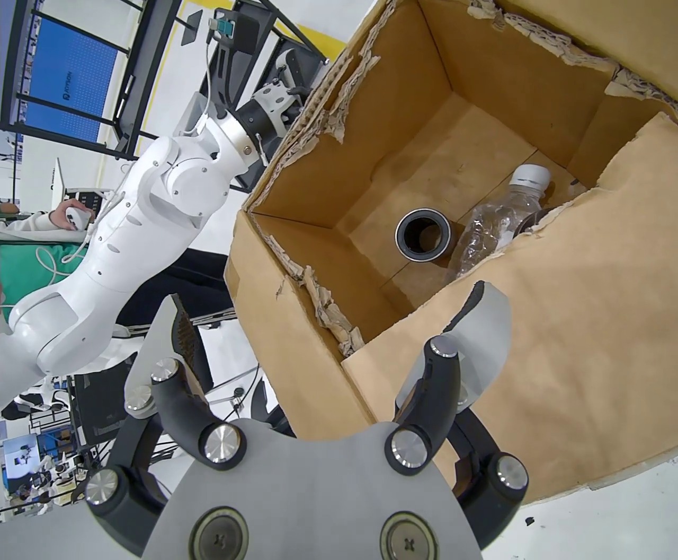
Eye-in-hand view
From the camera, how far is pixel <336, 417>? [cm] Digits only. 20
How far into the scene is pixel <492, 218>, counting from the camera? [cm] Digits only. 22
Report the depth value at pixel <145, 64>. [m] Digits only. 0.77
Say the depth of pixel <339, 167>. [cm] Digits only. 28
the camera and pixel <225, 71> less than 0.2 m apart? no
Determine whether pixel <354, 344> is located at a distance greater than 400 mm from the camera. no
